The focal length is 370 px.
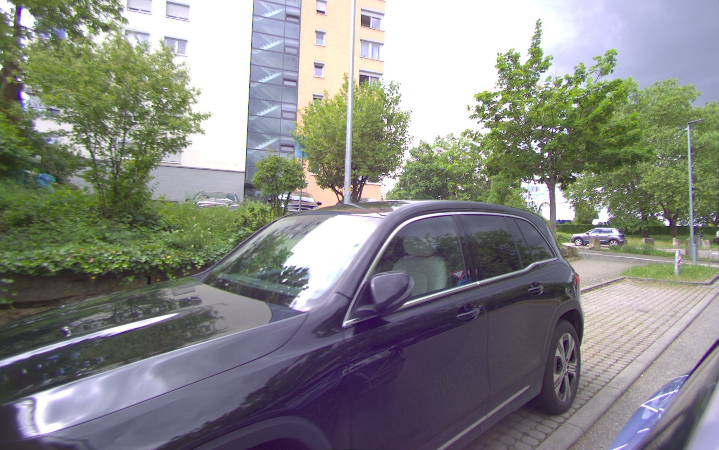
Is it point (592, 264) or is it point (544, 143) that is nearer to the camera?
point (592, 264)

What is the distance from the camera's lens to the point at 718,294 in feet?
26.0

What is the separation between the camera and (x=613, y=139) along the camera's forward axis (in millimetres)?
14772

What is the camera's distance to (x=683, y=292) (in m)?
8.13

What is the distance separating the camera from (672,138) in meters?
37.5

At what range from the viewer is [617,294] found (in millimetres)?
7854

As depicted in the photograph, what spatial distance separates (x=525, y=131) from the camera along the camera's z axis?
52.3ft

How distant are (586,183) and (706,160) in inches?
456

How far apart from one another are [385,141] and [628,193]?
5098cm

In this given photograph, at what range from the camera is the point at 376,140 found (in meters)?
9.32

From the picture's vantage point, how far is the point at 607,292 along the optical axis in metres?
8.22

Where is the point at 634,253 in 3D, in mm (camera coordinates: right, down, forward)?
(12671, 1434, 16813)

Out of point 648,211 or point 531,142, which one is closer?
point 531,142

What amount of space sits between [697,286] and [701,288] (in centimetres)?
23

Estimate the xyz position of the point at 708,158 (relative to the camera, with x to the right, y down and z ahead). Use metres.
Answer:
(33.74, -5.66, 35.45)

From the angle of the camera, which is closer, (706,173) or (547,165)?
(547,165)

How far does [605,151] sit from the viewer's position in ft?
51.1

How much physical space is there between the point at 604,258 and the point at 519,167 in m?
5.40

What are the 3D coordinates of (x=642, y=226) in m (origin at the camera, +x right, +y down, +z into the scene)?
(32.32, 0.62, 41.73)

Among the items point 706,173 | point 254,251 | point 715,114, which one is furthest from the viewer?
point 715,114

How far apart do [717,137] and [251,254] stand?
155 feet

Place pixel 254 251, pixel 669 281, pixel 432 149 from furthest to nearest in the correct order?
pixel 432 149 → pixel 669 281 → pixel 254 251

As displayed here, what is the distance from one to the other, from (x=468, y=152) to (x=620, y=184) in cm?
2456
